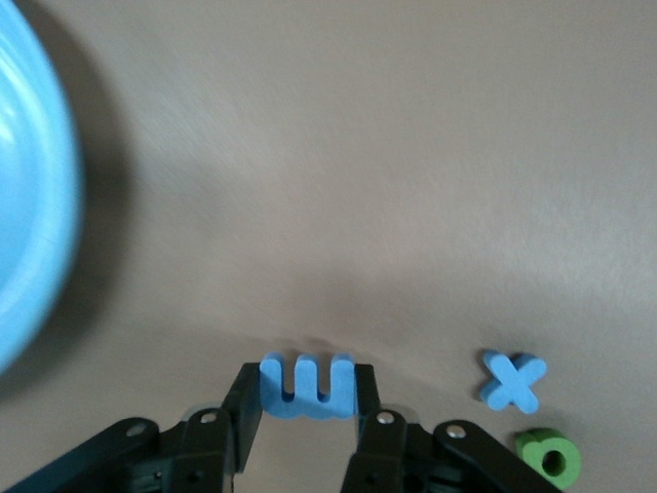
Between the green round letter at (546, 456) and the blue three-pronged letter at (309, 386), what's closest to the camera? The blue three-pronged letter
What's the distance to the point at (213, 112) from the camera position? 16.5 cm
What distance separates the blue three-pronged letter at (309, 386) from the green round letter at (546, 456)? 11.5 cm
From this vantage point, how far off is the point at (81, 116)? 16.4 cm
